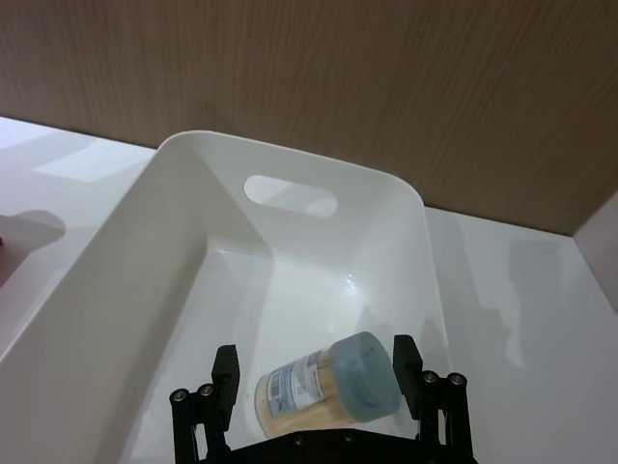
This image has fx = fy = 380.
From the viewpoint of this photo, the surface at 59,304 is 0.183 metres away.
The surface at 56,351 sits 0.185 metres from the camera.
From the lens, the surface at 587,330 is about 0.387 metres away.
In this image, the depth of the surface at 392,109 is roughly 0.389 metres.
Taking depth into account, the surface at 588,38 and the surface at 56,351 are 0.451 metres apart.
Measured from the camera, the surface at 301,313 is 0.330 metres away.
The real-world distance between the surface at 532,423 and the surface at 59,304 is approximately 0.354 metres.
